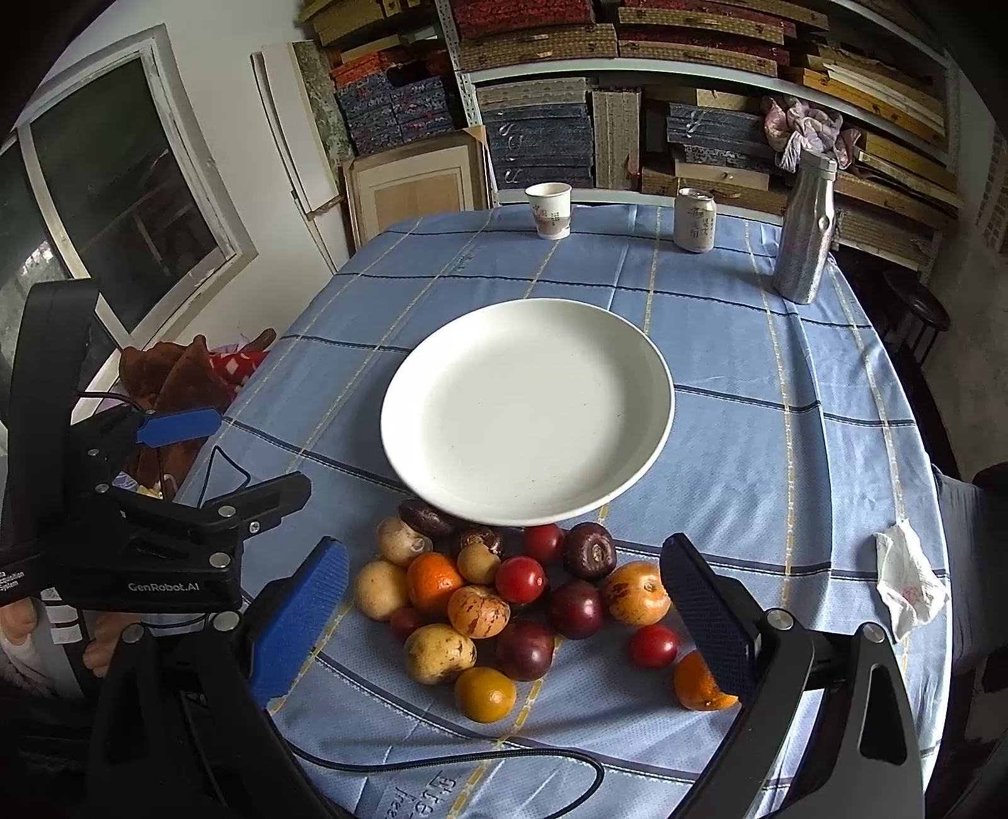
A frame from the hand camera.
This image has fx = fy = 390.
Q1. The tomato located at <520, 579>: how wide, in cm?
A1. 3.2 cm

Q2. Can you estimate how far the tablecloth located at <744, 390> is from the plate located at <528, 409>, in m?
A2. 0.218 m

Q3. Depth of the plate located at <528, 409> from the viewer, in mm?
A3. 354 mm

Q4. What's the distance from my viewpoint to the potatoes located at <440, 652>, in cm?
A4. 20.4 cm

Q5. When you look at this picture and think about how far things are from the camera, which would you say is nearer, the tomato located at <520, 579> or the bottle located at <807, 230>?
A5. the tomato

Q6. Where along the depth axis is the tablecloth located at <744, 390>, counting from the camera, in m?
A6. 0.333 m

